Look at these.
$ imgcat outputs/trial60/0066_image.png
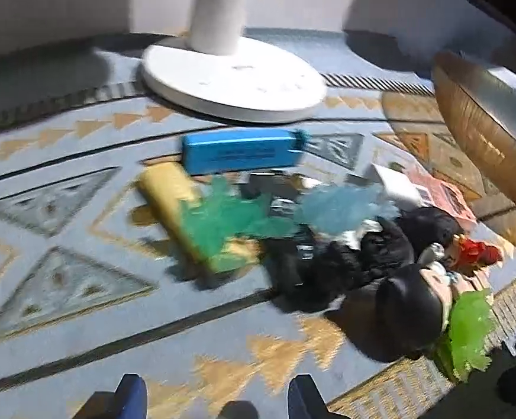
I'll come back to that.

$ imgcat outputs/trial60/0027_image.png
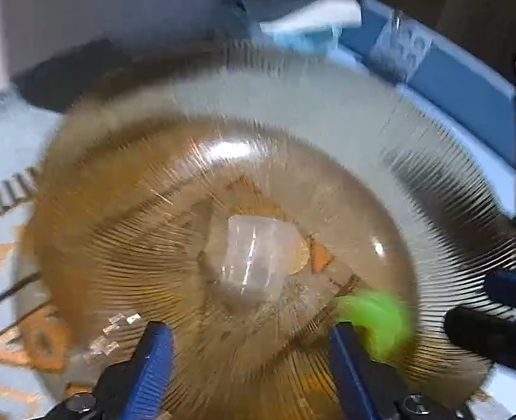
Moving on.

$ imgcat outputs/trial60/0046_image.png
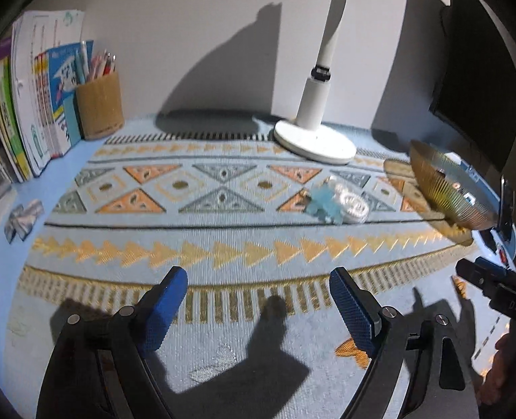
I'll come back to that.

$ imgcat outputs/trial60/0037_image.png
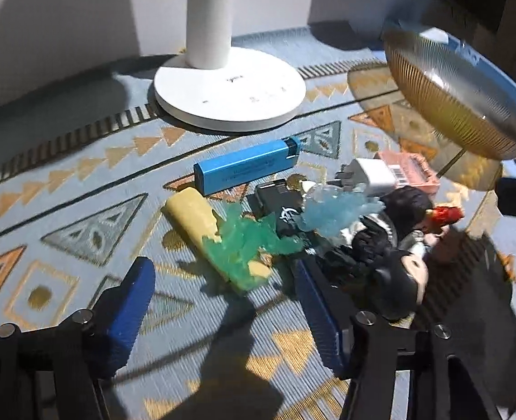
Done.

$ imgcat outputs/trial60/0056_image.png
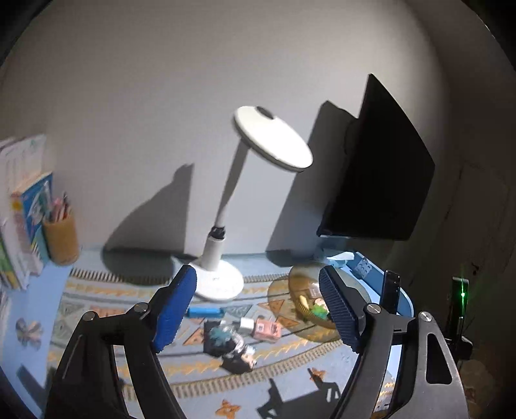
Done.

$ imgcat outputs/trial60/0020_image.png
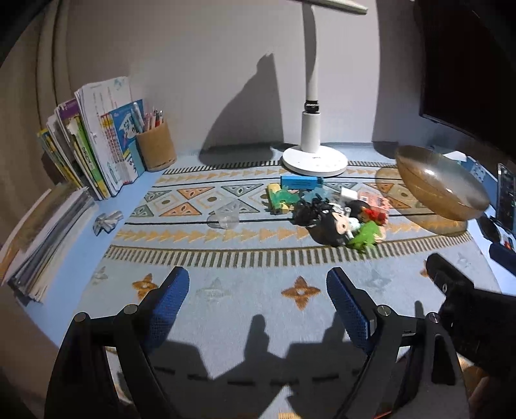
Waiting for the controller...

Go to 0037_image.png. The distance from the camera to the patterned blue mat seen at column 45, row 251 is 144 mm.
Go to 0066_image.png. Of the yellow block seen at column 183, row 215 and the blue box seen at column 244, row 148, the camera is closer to the yellow block.
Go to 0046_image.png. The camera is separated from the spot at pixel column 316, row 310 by 139 mm.
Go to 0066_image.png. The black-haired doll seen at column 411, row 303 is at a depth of 142 mm.
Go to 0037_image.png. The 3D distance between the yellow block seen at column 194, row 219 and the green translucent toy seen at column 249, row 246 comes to 39 mm.
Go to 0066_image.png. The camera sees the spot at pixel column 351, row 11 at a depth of 420 mm.
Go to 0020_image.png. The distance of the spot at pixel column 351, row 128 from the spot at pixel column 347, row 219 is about 362 mm.
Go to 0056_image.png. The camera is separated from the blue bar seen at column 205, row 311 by 365 mm.
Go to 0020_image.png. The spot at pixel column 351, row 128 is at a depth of 470 mm.
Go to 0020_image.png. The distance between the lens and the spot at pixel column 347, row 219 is 249 mm.
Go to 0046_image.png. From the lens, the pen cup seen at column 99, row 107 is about 257 mm away.
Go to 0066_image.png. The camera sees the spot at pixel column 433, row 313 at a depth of 140 mm.
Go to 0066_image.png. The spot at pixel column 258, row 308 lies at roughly 159 mm from the camera.
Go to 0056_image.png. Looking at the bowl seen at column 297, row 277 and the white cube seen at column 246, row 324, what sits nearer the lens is the white cube.
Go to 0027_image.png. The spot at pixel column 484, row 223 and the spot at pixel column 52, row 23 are 358 mm apart.
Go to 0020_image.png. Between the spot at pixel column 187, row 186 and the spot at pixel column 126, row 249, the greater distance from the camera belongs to the spot at pixel column 187, row 186.
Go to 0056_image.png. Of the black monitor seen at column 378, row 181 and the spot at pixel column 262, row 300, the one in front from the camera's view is the spot at pixel column 262, row 300.
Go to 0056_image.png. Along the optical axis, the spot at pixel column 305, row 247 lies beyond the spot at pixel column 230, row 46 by 399 mm.
